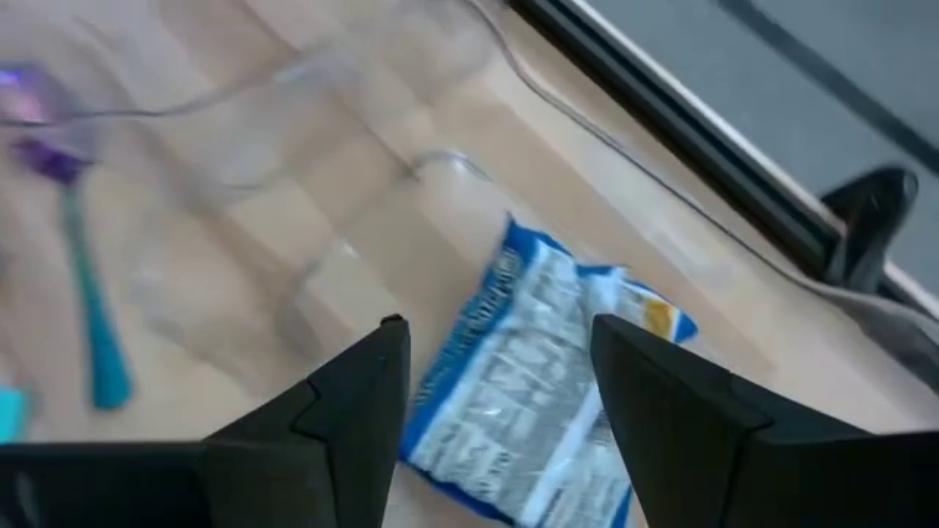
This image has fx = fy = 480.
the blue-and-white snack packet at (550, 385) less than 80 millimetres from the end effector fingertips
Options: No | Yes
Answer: No
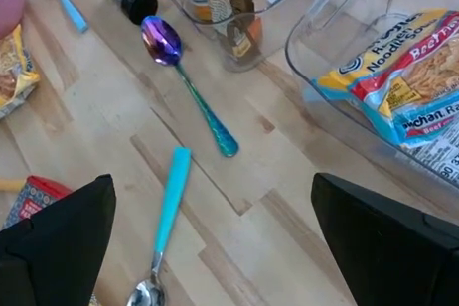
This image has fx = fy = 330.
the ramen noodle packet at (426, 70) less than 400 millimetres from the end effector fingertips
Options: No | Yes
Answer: Yes
